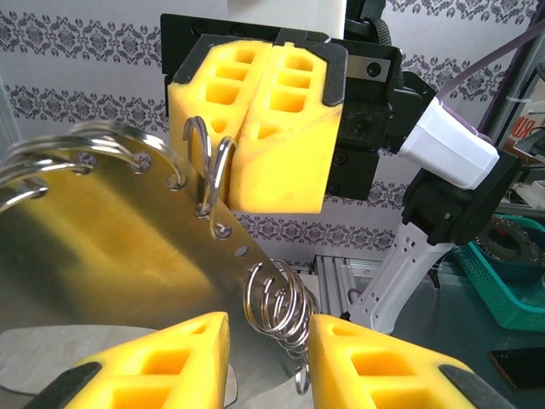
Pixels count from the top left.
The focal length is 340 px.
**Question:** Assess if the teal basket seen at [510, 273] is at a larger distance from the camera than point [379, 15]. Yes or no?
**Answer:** yes

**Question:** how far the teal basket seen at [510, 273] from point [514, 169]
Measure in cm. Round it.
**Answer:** approximately 56 cm

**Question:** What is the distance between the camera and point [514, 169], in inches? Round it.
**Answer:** approximately 15 in

